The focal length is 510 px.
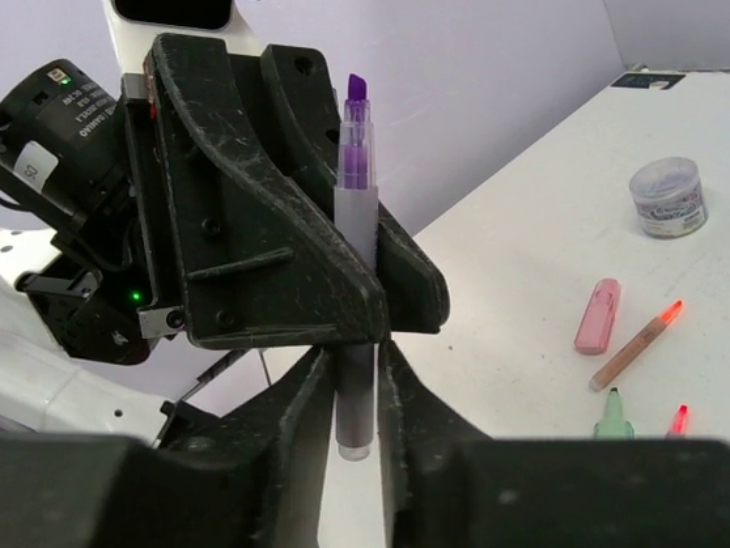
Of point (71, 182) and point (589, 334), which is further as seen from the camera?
point (589, 334)

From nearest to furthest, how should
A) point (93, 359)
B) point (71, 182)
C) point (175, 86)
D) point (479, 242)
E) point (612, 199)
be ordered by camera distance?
1. point (175, 86)
2. point (71, 182)
3. point (93, 359)
4. point (612, 199)
5. point (479, 242)

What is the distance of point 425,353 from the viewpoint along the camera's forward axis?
1.825 feet

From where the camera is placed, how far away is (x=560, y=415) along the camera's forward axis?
409mm

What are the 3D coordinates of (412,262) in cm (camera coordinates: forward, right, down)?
(12.8, 1.2, -0.3)

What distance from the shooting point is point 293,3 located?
2.129 ft

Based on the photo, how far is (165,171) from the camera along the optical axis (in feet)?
0.546

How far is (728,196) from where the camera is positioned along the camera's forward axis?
482mm

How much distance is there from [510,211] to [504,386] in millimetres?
286

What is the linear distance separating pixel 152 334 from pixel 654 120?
67.7cm

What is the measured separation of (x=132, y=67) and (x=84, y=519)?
0.186m

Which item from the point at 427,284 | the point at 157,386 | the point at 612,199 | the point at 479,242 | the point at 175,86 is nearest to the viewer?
the point at 427,284

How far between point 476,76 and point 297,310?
706mm

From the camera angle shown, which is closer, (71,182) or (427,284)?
(427,284)

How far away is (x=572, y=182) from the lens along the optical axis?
641 mm

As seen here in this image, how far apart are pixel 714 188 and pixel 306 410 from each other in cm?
55.4

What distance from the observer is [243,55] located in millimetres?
188

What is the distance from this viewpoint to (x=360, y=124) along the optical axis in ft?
0.401

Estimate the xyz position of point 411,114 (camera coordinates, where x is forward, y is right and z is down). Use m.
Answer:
(0.743, 0.067, -0.229)

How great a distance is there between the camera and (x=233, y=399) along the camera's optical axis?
70.3 centimetres

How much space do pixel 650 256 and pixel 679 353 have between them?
12.1cm

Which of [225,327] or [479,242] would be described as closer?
[225,327]

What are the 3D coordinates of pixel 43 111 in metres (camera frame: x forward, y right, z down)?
(0.219, -0.135, -0.068)
